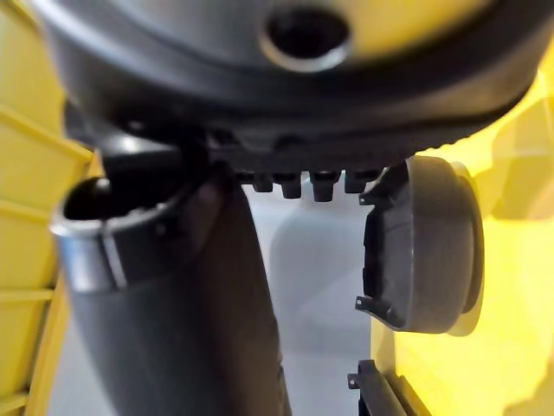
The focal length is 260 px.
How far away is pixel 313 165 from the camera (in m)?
0.075

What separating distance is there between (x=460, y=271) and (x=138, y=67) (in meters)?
0.159

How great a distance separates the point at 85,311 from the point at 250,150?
0.157 feet

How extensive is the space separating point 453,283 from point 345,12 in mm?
141

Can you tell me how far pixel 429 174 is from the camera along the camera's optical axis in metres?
0.143

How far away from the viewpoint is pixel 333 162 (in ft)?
0.245

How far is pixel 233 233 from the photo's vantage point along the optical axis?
0.061 metres

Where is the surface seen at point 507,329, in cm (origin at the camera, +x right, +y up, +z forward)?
(9.3, -4.8, 10.8)

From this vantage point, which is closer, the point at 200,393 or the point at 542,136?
the point at 200,393

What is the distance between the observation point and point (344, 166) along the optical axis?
0.077 meters

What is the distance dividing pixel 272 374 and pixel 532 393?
9.5 centimetres

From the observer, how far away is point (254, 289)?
2.68 inches

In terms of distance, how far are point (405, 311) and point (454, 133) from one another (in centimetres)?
12.7

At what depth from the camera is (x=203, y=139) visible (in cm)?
6.2

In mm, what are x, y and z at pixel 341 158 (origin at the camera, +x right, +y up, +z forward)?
(16, 15, 73)

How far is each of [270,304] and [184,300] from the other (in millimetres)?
35

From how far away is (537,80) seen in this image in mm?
85

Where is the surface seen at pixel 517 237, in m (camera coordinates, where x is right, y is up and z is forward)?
(0.095, -0.010, 0.105)

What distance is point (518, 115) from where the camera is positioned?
0.330 ft

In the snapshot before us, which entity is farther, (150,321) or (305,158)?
(305,158)
